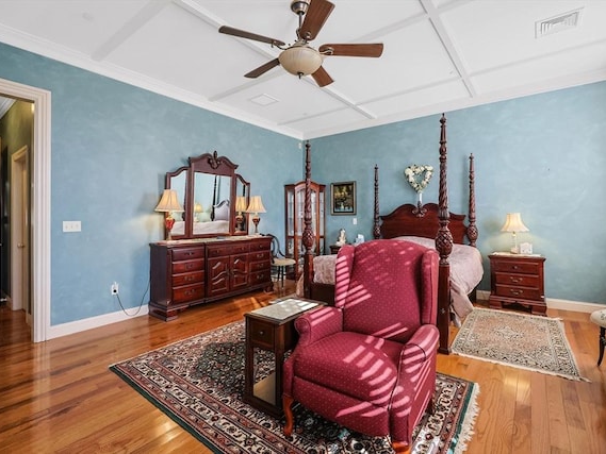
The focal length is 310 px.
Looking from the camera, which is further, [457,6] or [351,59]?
[351,59]

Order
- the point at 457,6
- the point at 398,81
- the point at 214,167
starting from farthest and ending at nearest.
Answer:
the point at 214,167 > the point at 398,81 > the point at 457,6

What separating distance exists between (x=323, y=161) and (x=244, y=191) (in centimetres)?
195

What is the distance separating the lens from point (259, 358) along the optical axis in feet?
9.07

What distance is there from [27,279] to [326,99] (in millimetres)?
4786

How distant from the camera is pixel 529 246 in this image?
4.21 m

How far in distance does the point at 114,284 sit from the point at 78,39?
2679 millimetres

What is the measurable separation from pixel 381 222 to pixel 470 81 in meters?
2.52

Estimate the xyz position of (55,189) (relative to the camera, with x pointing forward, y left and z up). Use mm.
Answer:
(3260, 2639, 398)

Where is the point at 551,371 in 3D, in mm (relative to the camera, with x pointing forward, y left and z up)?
(2466, -1995, -1165)

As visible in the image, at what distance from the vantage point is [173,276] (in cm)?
383

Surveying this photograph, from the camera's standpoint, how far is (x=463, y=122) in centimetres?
480

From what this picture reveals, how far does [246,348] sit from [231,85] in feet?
11.6

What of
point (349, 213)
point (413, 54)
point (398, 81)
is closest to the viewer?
point (413, 54)

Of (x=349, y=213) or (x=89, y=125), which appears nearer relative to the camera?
(x=89, y=125)

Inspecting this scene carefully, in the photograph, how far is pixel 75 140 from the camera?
3.39 metres

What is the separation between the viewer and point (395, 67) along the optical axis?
3.64 metres

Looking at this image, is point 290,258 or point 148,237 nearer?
point 148,237

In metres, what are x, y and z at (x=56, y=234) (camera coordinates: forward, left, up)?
(3.28, 2.65, -0.08)

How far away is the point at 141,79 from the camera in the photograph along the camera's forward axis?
389cm

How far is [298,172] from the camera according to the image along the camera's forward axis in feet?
21.9

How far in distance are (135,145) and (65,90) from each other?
86 centimetres

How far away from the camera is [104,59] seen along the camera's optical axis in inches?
135
